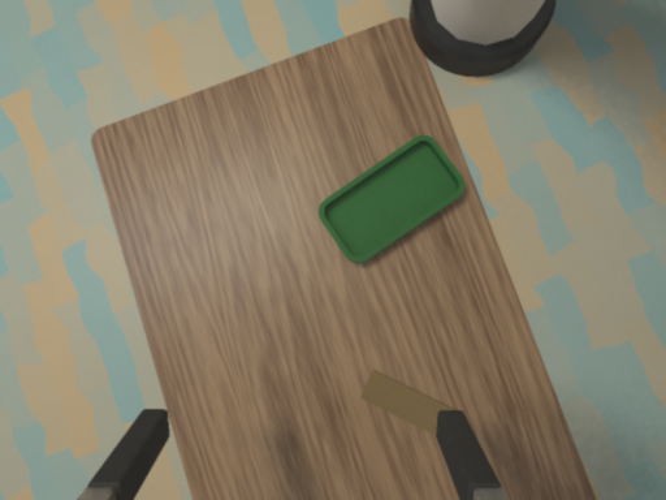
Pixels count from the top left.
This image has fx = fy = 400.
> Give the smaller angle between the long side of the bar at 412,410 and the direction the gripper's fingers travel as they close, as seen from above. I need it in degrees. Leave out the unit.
24
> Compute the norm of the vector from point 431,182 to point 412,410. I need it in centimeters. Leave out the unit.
14.6
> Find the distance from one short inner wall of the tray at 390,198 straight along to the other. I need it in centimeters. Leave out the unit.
8.2
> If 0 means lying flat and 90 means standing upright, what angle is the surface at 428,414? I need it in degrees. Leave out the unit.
0
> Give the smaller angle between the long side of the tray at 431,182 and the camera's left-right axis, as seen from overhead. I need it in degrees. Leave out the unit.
34
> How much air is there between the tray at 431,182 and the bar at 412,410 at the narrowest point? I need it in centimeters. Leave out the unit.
6.9
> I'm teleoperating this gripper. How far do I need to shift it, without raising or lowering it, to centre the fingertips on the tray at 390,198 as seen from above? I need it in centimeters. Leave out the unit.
11.9
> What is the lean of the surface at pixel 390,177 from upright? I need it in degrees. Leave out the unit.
90
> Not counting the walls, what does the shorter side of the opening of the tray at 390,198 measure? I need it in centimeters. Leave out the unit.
4.0
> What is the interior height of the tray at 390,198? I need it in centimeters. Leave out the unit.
0.8
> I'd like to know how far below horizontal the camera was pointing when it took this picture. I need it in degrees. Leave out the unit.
84
